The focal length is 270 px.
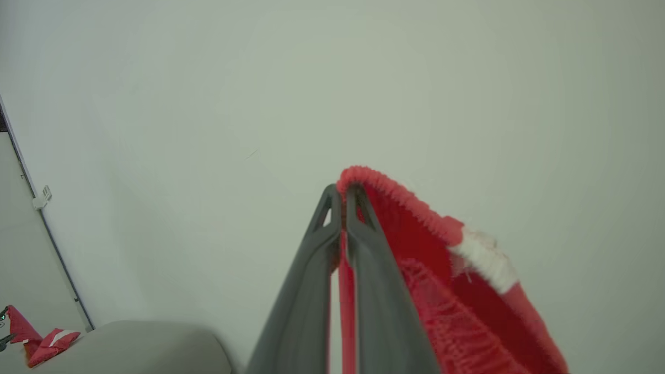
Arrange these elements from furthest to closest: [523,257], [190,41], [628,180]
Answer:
[190,41] > [523,257] > [628,180]

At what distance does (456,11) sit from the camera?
0.341 meters

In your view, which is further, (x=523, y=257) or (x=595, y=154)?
(x=523, y=257)

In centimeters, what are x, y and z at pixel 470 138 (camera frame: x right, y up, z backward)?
(19.2, 6.8, -37.5)

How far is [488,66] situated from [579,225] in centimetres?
25.7

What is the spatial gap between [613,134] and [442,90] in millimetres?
217

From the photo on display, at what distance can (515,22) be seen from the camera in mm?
340

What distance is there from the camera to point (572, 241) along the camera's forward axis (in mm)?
383

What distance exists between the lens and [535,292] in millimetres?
430

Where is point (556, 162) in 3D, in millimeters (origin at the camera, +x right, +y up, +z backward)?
(310, 34, -369)

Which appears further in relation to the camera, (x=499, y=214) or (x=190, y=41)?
(x=190, y=41)

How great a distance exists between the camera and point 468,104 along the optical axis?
365 mm

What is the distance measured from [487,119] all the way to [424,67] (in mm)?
111

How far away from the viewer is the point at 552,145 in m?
0.365

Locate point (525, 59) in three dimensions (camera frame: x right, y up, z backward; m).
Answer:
(0.253, 0.167, -0.346)

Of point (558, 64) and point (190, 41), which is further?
point (190, 41)

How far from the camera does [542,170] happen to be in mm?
375

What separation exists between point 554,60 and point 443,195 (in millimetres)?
223

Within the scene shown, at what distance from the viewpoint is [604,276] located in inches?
14.69

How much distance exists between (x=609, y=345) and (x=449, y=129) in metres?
0.409

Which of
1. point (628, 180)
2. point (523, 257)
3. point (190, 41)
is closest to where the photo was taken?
point (628, 180)

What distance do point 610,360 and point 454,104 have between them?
460 mm

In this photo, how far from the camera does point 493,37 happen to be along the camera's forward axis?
1.123ft
